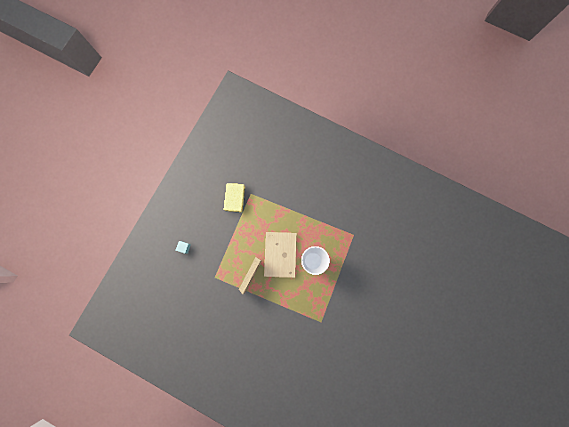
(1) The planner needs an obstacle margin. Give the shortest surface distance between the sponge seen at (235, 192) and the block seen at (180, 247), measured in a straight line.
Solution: 6 in
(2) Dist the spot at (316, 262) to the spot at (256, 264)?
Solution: 8 in
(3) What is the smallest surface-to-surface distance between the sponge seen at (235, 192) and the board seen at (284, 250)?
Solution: 4 in
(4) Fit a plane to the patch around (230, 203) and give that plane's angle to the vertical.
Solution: 90 degrees
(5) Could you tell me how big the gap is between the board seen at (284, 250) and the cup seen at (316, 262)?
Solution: 1 in
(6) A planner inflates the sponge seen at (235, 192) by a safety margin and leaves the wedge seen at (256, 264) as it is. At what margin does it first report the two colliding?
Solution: 6 in
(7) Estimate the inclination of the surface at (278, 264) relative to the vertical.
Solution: 90 degrees
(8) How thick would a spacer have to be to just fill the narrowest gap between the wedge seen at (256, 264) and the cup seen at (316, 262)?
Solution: 5 in
